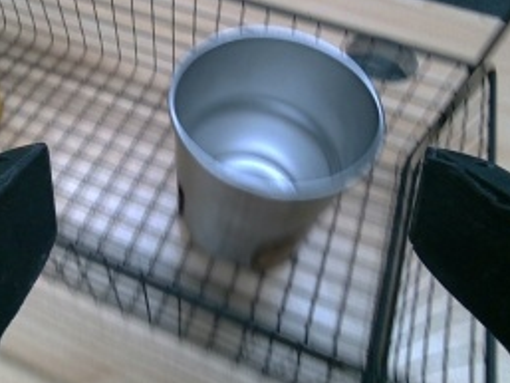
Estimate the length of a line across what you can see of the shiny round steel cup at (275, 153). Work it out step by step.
True size ≈ 7.7 cm
Endpoints: (181, 66), (328, 202)
Size in pixels = √((328 − 181)² + (202 − 66)²) = 200 px
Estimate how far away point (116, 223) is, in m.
0.220
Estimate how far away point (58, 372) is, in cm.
18.0
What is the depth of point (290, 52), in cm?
18.8
